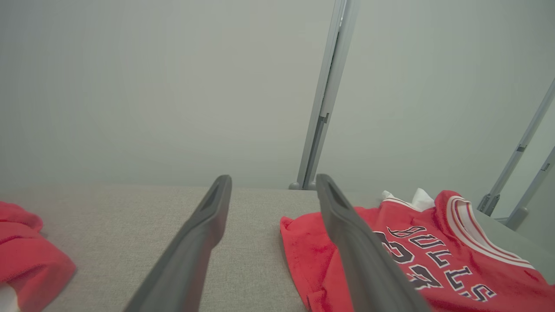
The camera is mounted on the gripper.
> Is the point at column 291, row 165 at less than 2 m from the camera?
Yes.
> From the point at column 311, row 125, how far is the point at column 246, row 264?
About 0.53 m.
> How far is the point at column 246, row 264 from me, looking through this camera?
About 0.26 m.
